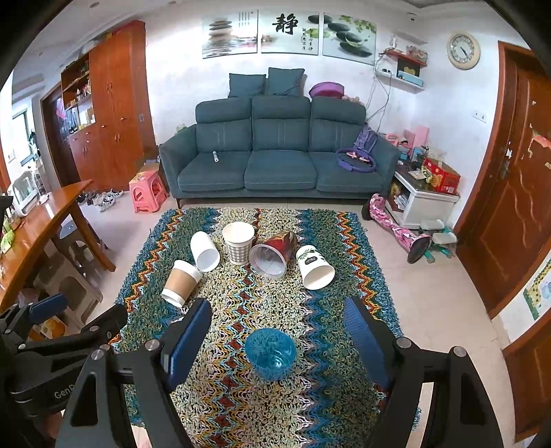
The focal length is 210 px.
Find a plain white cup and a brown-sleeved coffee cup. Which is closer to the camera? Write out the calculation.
Plain white cup: at (205, 252), depth ≈ 45.0 cm
Brown-sleeved coffee cup: at (180, 283), depth ≈ 39.1 cm
Comparison: 39.1 < 45.0
Answer: brown-sleeved coffee cup
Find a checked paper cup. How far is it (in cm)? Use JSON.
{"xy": [238, 242], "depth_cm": 44.3}
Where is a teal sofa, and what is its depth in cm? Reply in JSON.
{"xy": [278, 152], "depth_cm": 191.6}
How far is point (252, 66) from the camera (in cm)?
159.8
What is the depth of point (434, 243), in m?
1.34
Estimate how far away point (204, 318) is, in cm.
10.4
